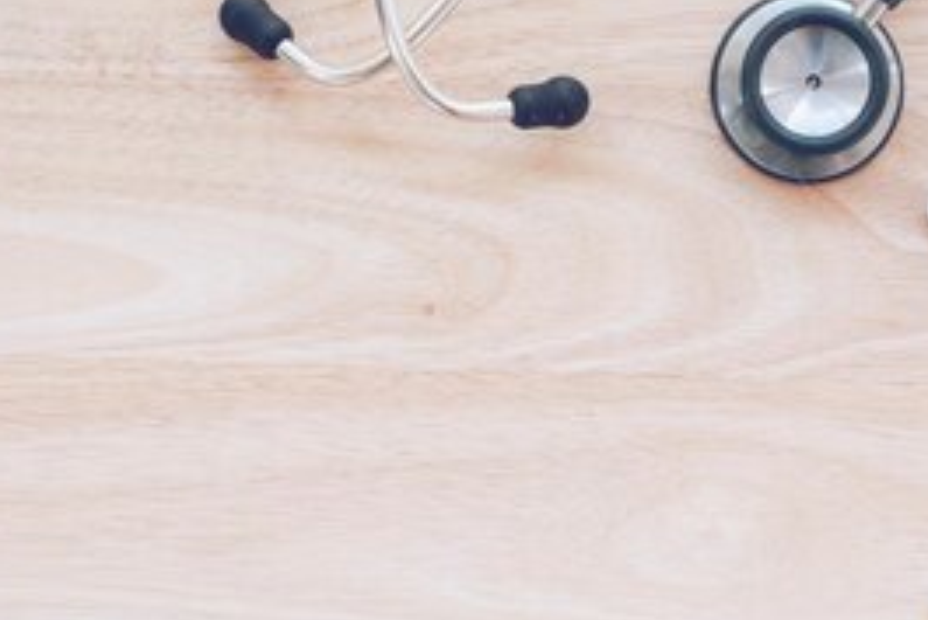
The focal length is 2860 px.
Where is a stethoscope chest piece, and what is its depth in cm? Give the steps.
Location: (807, 85)
Edge pixels: (754, 5), (859, 166)
Span in pixels = √((859 - 754)² + (166 - 5)²) = 192 px
Real span ≈ 4.6 cm
Distance from the camera = focal length · real span / span in pixels = 2860 · 4.6 / 192 = 68.5 cm
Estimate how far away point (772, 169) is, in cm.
68.3
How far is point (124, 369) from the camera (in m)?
0.691
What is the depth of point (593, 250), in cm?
68.9
